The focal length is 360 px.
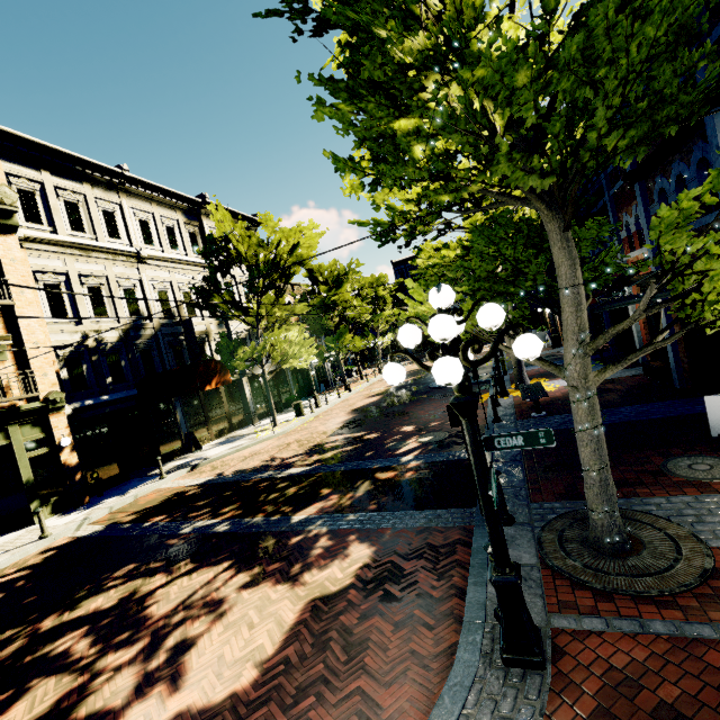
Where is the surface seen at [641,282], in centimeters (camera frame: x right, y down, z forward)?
(1006, -275, 1285)

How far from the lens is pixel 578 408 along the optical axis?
181 inches

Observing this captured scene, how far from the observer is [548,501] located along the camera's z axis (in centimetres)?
614

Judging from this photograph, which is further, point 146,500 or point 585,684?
point 146,500

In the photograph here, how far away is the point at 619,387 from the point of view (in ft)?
38.5

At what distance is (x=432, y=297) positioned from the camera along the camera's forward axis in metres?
3.36

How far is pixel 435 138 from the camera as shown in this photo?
14.7ft

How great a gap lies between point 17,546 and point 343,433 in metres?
10.5

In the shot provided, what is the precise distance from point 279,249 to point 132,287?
24.0 feet

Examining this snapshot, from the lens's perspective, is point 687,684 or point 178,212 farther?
point 178,212

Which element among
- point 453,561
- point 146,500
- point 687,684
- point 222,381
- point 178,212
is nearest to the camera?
point 687,684

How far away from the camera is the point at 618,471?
21.5 ft

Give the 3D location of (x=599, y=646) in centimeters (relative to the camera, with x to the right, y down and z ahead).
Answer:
(230, 276, 347)

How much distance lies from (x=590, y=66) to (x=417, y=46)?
1.64m

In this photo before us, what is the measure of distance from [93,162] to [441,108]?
18.8m

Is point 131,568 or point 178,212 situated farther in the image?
point 178,212

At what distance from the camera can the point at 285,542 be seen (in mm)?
7098

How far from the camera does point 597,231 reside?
18.1ft

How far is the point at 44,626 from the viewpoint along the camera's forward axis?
20.5 feet

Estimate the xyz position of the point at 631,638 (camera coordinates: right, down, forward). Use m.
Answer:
(2.62, 2.68, 3.47)

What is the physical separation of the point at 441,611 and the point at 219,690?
272 cm

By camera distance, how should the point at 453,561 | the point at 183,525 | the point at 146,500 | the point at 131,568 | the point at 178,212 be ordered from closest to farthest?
1. the point at 453,561
2. the point at 131,568
3. the point at 183,525
4. the point at 146,500
5. the point at 178,212

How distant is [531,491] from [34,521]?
15.1 meters
